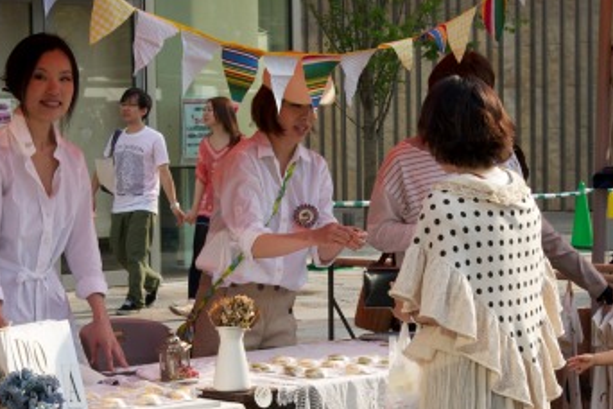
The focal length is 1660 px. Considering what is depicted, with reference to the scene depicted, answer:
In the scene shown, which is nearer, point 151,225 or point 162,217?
point 151,225

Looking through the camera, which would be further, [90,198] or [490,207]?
[90,198]

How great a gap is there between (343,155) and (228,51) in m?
17.1

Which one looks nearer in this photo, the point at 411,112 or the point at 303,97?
the point at 303,97

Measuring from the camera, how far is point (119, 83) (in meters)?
15.0

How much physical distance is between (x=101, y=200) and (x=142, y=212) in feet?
7.01

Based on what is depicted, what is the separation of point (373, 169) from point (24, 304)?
12.3 metres

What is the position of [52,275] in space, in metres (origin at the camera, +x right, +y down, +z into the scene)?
(-0.83, 0.23, 5.42)

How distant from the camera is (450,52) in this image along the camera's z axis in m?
6.21

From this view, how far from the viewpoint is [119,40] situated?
15.1 metres

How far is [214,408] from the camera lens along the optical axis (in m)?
4.82

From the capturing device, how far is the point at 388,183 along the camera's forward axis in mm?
6123

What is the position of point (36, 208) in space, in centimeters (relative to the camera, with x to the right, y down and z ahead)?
(-87, 1, 535)

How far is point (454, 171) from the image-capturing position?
4.80m

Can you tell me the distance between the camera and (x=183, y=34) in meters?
5.71

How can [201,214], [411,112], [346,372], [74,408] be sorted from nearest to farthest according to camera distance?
[74,408] < [346,372] < [201,214] < [411,112]

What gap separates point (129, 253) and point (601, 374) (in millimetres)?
6840

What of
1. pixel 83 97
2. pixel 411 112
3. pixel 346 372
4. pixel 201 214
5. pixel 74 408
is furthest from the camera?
pixel 411 112

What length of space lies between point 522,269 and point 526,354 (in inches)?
9.5

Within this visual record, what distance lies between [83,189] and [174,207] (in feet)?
25.3

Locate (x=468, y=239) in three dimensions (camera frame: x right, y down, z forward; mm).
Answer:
(456, 98, 4664)

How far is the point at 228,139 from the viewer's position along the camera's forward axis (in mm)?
12040

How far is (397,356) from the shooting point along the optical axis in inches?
197
